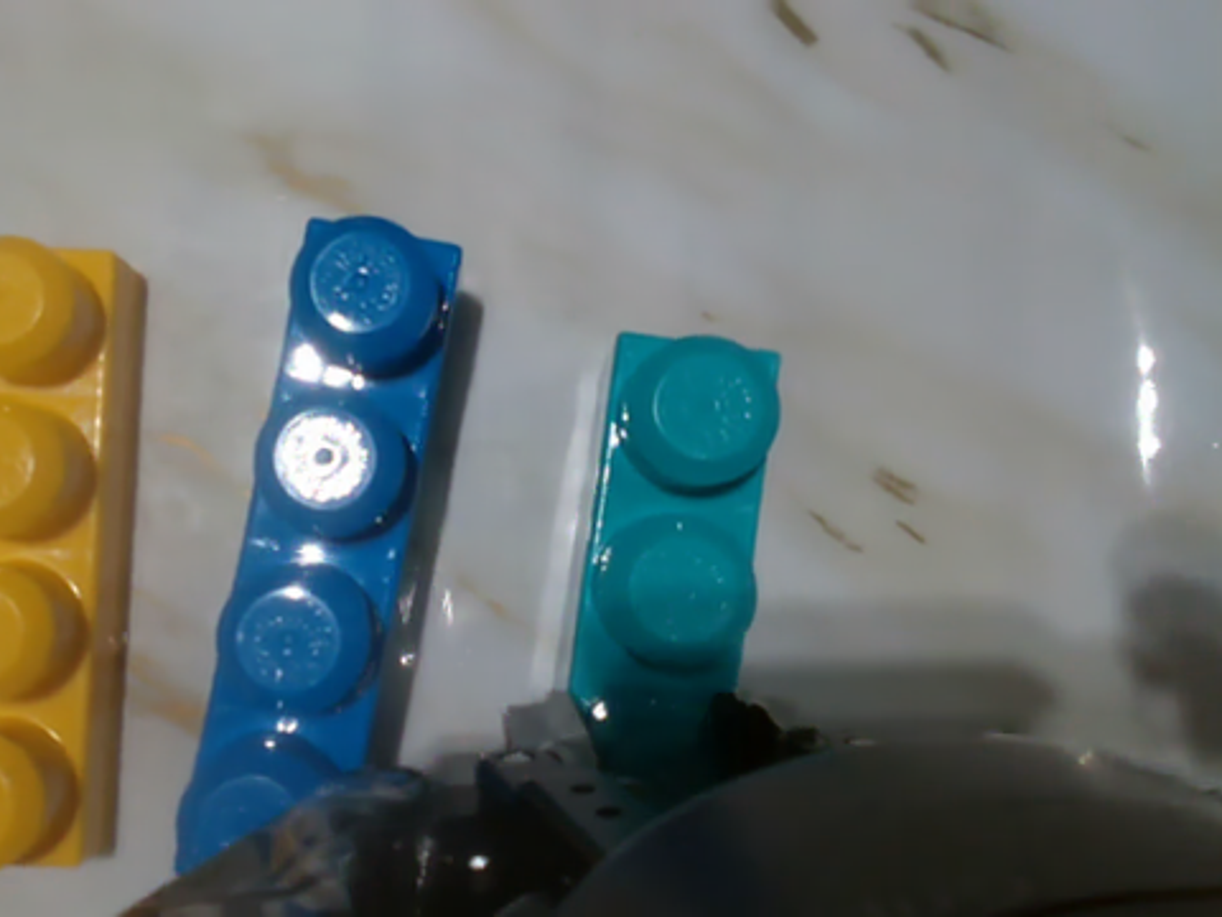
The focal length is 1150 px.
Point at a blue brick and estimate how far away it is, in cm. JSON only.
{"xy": [311, 610], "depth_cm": 19.8}
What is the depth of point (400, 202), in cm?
26.1
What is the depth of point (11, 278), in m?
0.221
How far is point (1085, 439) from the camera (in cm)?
25.3
